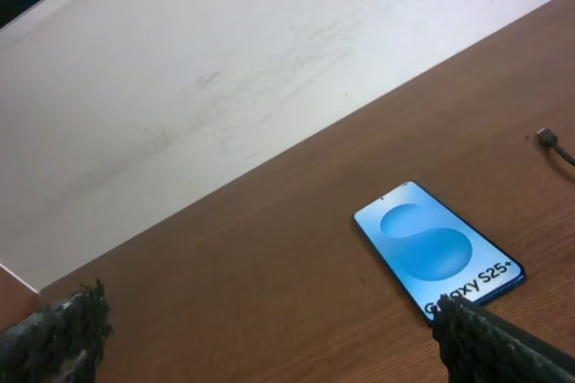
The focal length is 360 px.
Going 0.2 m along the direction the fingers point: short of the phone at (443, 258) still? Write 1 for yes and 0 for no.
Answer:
0
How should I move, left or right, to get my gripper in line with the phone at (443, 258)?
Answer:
right
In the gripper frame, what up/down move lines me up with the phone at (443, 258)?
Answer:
down: 0.105 m
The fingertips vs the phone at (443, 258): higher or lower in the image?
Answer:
lower
